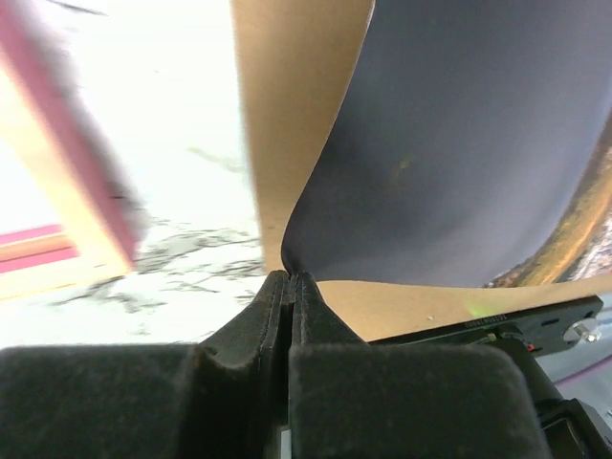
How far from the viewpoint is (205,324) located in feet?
0.746

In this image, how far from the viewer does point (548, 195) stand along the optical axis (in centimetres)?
20.0

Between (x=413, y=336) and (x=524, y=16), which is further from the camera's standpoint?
(x=413, y=336)

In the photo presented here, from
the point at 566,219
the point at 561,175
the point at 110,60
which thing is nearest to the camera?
the point at 110,60

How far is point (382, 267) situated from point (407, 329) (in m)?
0.077

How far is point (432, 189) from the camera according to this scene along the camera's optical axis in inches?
7.41

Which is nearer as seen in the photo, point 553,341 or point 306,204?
point 306,204

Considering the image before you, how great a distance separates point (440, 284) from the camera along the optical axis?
239 millimetres

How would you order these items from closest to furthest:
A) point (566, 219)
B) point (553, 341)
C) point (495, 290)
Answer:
1. point (566, 219)
2. point (495, 290)
3. point (553, 341)

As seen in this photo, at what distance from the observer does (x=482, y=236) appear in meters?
0.215

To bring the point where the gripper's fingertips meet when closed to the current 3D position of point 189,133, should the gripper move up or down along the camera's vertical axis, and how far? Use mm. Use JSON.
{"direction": "up", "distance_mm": 59}

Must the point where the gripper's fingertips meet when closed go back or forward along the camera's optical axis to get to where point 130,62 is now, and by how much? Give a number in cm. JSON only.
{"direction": "back", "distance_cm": 1.8}

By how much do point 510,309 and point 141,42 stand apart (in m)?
0.290

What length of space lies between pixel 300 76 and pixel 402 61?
0.040m

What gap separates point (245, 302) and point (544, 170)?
176 millimetres

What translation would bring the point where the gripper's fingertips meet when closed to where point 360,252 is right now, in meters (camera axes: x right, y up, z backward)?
(0.034, 0.008, -0.056)

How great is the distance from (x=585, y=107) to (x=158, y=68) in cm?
18.2

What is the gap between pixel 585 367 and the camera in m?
0.387

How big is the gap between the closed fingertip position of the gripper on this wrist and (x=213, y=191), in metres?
0.057

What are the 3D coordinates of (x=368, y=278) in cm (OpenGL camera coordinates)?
(3.5, -2.8, -22.1)

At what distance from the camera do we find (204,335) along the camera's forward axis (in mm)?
234

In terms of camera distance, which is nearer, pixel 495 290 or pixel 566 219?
pixel 566 219

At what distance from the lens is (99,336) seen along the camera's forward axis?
21.6 cm

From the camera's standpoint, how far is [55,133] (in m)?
0.126

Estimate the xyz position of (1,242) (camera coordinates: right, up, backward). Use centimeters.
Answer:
(-13.4, -0.5, -16.2)

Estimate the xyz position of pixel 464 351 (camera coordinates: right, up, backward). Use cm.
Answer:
(1.4, -1.1, -3.4)
